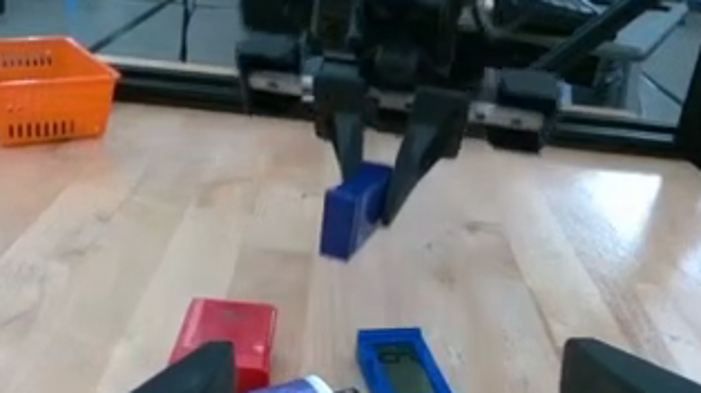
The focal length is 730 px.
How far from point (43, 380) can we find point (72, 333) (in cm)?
4.0

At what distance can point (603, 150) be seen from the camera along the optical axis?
76.6 cm

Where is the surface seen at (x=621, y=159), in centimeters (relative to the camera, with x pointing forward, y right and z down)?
(75.0, 27.7, -3.7)

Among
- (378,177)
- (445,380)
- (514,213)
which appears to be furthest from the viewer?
(514,213)

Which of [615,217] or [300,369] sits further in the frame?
[615,217]

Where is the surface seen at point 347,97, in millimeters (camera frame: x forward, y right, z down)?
(400, -2, -54)

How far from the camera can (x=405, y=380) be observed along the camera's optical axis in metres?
0.347

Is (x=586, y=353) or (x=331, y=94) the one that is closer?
(x=586, y=353)

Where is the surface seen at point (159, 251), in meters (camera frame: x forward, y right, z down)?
(0.466, -0.124, 0.036)

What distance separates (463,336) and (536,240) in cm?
16.1

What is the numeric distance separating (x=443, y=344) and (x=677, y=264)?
0.232m

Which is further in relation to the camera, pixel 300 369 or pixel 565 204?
pixel 565 204

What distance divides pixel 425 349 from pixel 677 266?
0.860ft

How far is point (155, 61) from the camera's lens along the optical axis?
83.0 centimetres

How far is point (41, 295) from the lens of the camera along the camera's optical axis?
0.403 metres

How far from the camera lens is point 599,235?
1.860 feet

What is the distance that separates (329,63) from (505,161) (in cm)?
34.0

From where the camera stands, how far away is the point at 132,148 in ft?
2.067

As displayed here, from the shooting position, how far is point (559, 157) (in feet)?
2.396

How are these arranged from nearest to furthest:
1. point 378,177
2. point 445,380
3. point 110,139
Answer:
1. point 445,380
2. point 378,177
3. point 110,139

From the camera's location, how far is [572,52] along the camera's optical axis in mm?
738

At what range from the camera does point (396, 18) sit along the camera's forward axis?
0.400 m

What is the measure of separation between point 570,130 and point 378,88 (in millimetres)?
412
